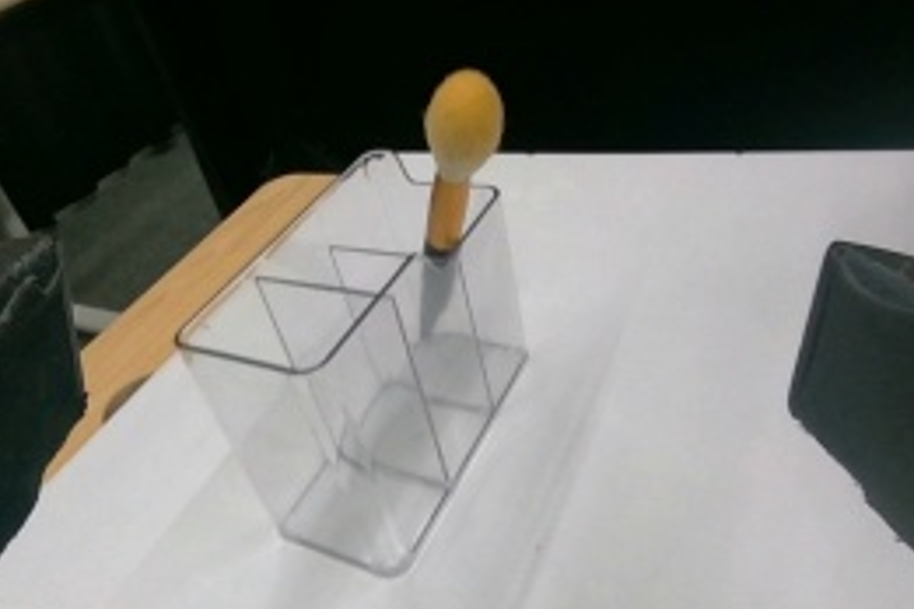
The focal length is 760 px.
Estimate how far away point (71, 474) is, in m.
0.369
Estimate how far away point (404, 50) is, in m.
1.230
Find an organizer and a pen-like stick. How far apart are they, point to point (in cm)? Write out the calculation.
Organizer: at (351, 351), depth: about 22.5 cm
Pen-like stick: at (467, 113), depth: about 20.6 cm
Offset in the image plane: about 7.3 cm
Depth offset = 22.5 - 20.6 = 1.9 cm
Straight-line distance = sqrt(offset in the image plane^2 + depth offset^2) = sqrt(7.3^2 + 1.9^2) = 7.5 cm
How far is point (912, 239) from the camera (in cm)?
34.4
